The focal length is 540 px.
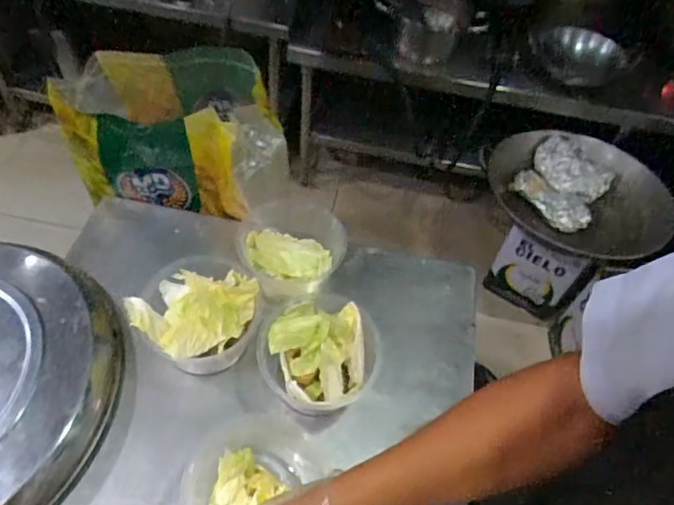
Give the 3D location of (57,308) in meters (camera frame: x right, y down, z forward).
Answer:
(-0.354, 0.071, 0.678)

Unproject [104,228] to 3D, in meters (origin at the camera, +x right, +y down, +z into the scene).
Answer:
(-0.356, -0.036, 0.819)

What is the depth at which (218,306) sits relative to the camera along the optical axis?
2.064 ft

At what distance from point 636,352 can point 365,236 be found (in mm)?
1571

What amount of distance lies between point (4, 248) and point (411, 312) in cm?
57.0

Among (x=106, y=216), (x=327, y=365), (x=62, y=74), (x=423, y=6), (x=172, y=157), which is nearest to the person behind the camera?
(x=327, y=365)

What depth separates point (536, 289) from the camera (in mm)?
1588

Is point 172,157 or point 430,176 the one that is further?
point 430,176

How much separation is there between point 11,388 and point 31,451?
0.080 meters

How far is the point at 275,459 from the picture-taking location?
0.625 m

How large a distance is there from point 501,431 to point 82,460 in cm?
47.4

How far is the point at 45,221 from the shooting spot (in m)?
1.709

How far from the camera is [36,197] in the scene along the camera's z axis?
1699 mm

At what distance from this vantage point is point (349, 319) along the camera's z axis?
66.0 cm

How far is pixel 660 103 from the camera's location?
142.2 centimetres

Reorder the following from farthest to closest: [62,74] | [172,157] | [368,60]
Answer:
[62,74]
[368,60]
[172,157]

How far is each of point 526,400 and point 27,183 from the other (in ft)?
5.772

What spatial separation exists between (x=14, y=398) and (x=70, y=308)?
12.6 cm

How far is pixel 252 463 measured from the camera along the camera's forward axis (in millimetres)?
613

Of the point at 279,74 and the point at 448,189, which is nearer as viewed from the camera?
the point at 279,74

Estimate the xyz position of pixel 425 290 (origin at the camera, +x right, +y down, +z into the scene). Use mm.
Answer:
(130, 56, 790)

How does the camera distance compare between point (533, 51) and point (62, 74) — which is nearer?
point (533, 51)

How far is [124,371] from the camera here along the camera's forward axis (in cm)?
66.9
